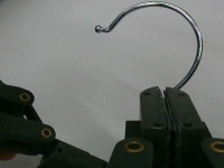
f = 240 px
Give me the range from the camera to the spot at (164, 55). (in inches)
7.7 in
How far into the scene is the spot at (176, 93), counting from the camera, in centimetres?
9.9 cm
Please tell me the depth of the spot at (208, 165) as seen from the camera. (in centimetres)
6.1 cm
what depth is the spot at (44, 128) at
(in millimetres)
124 mm
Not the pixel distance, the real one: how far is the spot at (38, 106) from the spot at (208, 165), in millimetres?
155 mm
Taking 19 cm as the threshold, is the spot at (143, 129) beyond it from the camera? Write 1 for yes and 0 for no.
0
